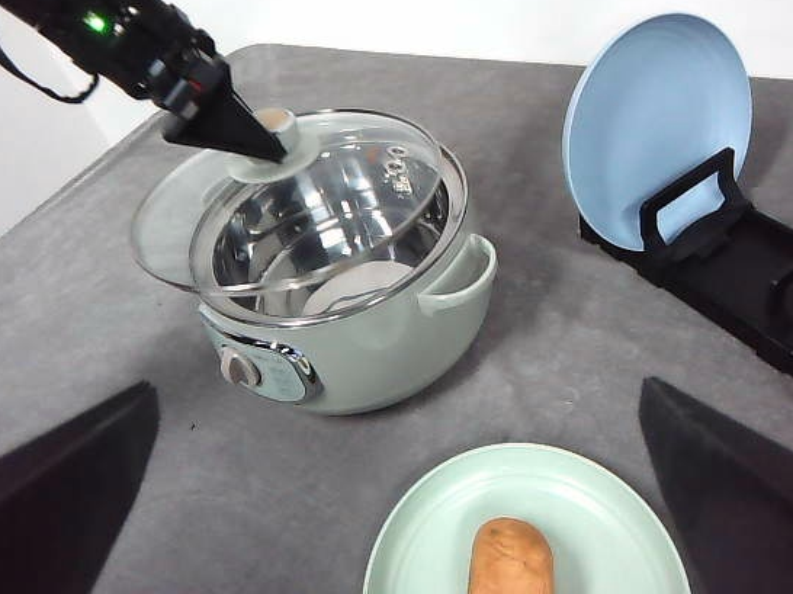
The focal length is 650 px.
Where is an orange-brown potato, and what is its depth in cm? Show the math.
Position in the image: (510, 558)
Endpoints: (472, 555), (552, 555)
Size in the image = 552 - 472 = 80 px
Actual size ≈ 4.8 cm
Distance from the camera = focal length * actual size / size in the image = 650 * 4.8 / 80 = 39.0 cm
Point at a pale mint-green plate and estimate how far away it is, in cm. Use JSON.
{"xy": [610, 543], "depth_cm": 43.2}
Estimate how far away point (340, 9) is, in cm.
101.6
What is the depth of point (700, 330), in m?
0.538
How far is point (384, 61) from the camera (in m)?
1.000
